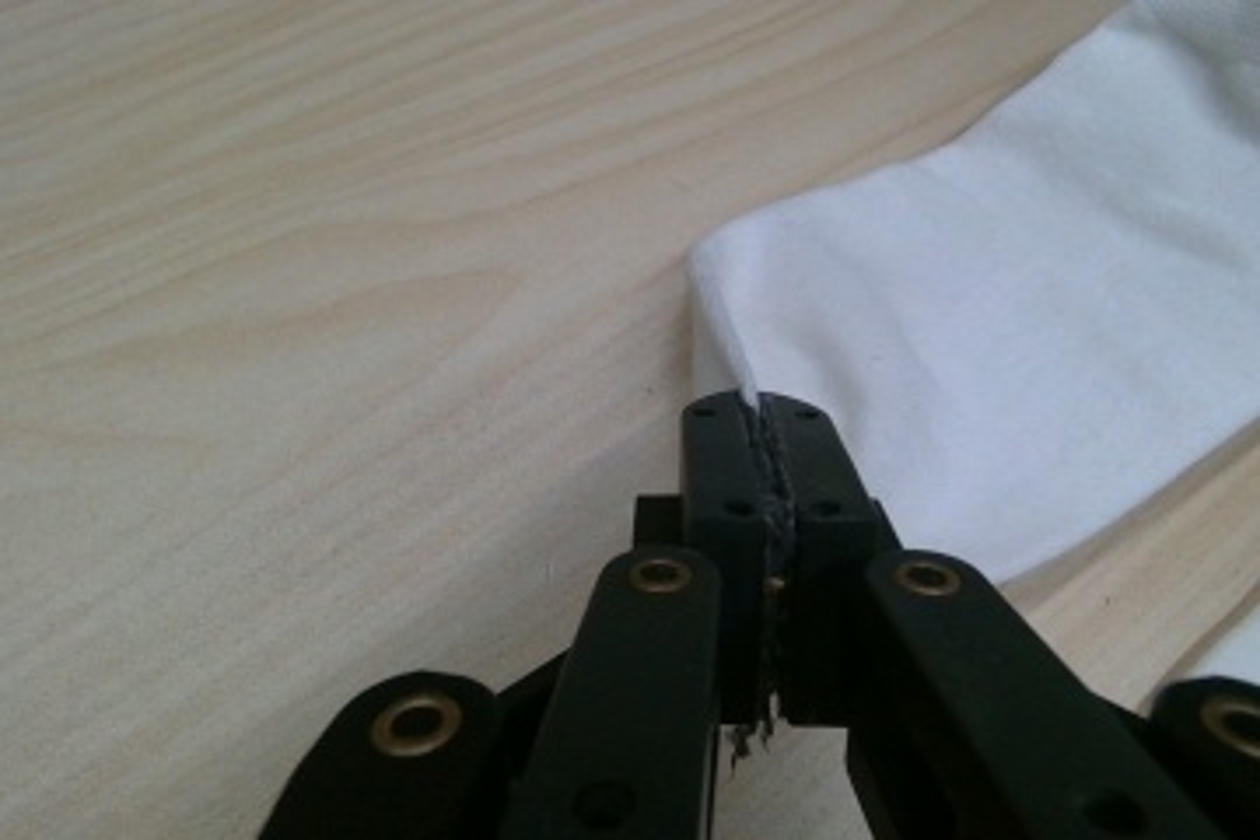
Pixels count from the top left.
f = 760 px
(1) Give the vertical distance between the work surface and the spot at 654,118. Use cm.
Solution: 0.0
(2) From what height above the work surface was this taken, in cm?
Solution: 11.7
